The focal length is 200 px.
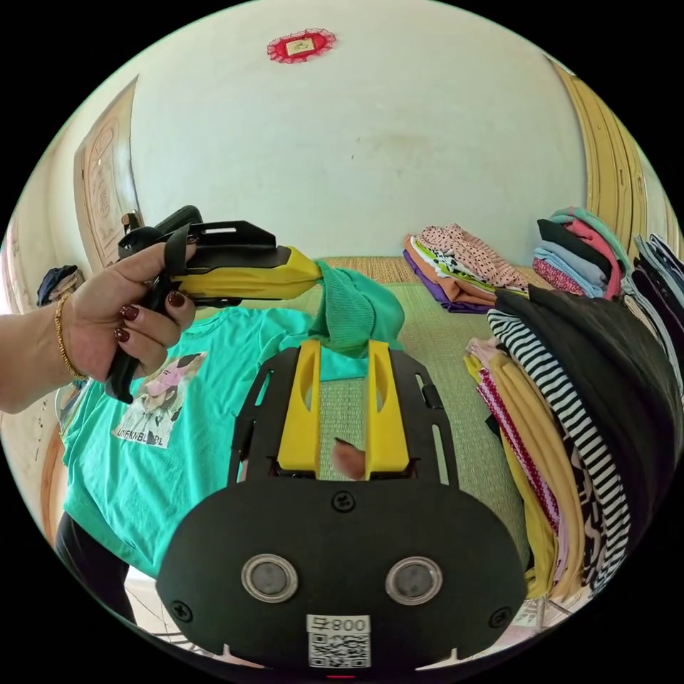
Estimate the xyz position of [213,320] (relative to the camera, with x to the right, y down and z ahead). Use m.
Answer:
(-0.346, -0.074, 0.462)

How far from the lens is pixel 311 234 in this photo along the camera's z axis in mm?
662

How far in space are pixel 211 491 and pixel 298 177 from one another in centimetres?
82.7

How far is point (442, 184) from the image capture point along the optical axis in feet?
1.656

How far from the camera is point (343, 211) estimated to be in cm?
60.4

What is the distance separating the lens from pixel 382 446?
64 mm

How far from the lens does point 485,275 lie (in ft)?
1.077

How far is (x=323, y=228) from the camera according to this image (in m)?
0.647

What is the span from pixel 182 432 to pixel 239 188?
78.4cm

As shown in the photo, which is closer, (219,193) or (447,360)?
(447,360)

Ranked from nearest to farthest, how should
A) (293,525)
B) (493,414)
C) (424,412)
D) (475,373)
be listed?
(293,525) < (424,412) < (493,414) < (475,373)

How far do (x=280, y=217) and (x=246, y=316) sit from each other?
431 millimetres

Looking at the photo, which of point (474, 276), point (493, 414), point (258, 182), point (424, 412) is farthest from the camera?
point (258, 182)

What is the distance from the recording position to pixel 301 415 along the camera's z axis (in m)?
0.074

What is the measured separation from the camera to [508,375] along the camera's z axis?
0.179 metres

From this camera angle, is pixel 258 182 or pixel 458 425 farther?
pixel 258 182

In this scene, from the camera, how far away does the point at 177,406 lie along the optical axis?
27.2 centimetres

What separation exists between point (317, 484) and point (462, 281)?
445mm

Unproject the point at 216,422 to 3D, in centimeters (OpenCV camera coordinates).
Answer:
(-19.0, 11.0, 25.0)

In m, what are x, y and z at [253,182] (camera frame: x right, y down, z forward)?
(-0.324, -0.587, 0.526)

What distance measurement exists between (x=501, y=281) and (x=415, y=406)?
436 millimetres

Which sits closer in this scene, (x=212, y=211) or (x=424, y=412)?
(x=424, y=412)

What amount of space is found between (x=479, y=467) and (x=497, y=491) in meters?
0.039
